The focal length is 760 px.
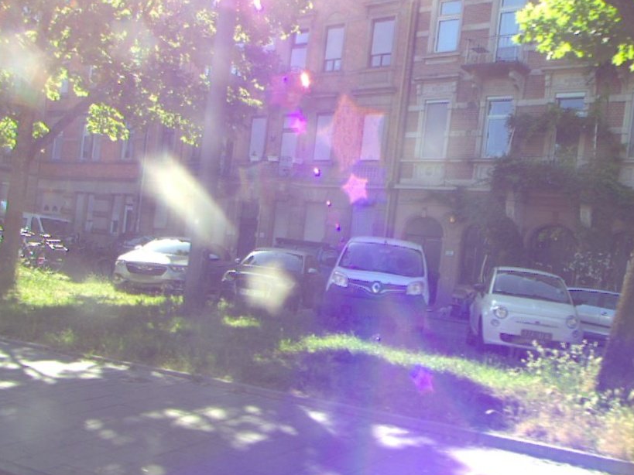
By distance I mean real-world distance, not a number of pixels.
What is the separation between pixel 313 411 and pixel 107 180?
1457 inches

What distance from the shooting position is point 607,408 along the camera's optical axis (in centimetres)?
696

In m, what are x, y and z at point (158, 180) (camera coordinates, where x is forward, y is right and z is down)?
(38.64, -7.83, -2.66)

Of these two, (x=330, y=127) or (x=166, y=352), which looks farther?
(x=330, y=127)

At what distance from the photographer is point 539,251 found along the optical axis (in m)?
25.1

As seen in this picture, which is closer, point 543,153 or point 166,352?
point 166,352

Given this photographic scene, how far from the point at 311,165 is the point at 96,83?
15968mm

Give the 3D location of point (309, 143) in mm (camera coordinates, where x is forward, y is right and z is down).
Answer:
(32206, -284, -3732)

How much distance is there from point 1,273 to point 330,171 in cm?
1683

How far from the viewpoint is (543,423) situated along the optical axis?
6.44 meters

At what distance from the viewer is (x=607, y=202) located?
23.0 m

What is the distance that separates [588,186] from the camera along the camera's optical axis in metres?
22.7

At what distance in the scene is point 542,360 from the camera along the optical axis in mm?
10044

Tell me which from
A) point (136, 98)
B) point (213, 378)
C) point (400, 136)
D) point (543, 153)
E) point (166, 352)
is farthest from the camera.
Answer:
point (400, 136)

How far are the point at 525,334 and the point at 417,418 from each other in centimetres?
525

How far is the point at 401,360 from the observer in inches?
374

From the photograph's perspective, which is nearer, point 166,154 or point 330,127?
point 330,127

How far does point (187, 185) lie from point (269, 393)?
3068 cm

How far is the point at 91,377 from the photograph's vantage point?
7.68m

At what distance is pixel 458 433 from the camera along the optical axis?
20.6 ft

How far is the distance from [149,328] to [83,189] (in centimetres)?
3455

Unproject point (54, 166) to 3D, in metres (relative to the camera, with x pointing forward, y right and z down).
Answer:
(45.64, -15.19, -3.89)

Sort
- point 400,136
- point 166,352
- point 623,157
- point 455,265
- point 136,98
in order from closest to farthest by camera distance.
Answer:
point 166,352
point 136,98
point 623,157
point 455,265
point 400,136
